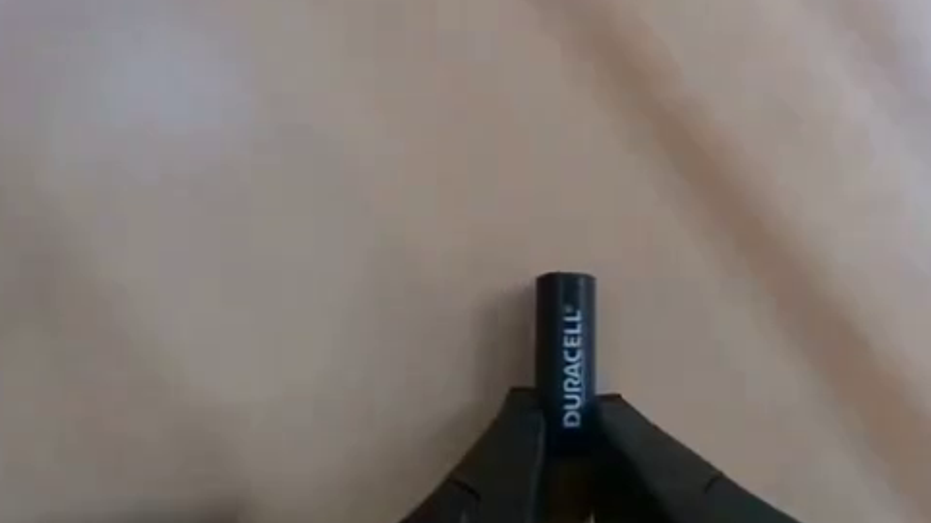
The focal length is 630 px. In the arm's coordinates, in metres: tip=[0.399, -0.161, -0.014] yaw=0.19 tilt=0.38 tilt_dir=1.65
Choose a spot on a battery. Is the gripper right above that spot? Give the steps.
Battery: pixel (568, 363)
Where the gripper would land: (569, 426)
Gap right in the image ~ -0.003 m
Gap up in the image ~ 0.012 m
Image right, in the arm's axes = (cos(yaw), sin(yaw)) = (cos(0.19), sin(0.19)) = (0.982, 0.189)
Image up, in the arm's axes = (-sin(yaw), cos(yaw)) = (-0.189, 0.982)
Move = gap right * image right + gap up * image up = -0.003 * (0.982, 0.189) + 0.012 * (-0.189, 0.982) = (-0.005, 0.011) m
Goal = tip + move = (0.399, -0.161) + (-0.005, 0.011) = (0.394, -0.150) m
Distance to move = sqrt((-0.005)**2 + 0.011**2) = 0.012 m
Lined up (within 0.02 m)? 0.012 < 0.02, so yes
